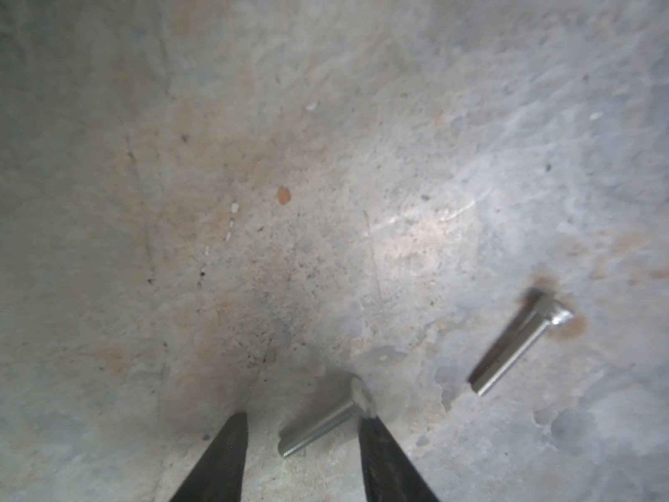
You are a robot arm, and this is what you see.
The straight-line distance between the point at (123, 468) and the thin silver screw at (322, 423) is 2.8 inches.
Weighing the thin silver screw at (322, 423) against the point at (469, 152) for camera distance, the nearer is the point at (469, 152).
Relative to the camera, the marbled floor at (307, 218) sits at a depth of 2.7 inches.
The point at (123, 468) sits 3.5 inches from the camera.
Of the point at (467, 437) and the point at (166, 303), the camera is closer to the point at (166, 303).
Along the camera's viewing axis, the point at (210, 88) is 2.3 inches out.
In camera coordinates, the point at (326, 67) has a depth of 2.4 inches.
